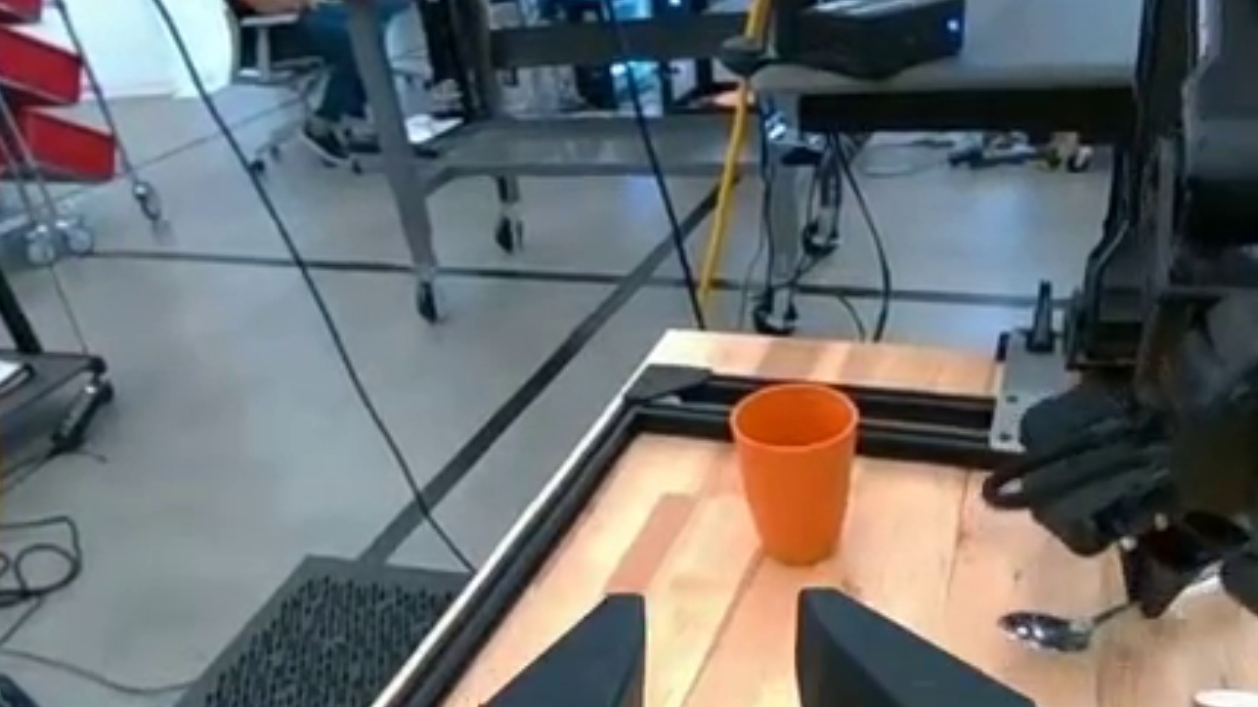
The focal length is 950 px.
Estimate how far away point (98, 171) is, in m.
4.08
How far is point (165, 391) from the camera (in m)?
2.92
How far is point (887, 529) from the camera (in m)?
0.67
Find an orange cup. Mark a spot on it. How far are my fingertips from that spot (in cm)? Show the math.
Where the fingertips would meet: at (725, 642), depth ≈ 11.0 cm
Orange cup: at (796, 420), depth ≈ 64.2 cm
Ahead = object depth − fingertip depth = 64.2 − 11.0 = 53.2 cm
Right of the fingertips ≈ 9.7 cm
Down from the fingertips ≈ -5.6 cm
Distance = √(ahead² + right² + down²) = √(53.2² + 9.7² + (-5.6)²) = 54.4 cm
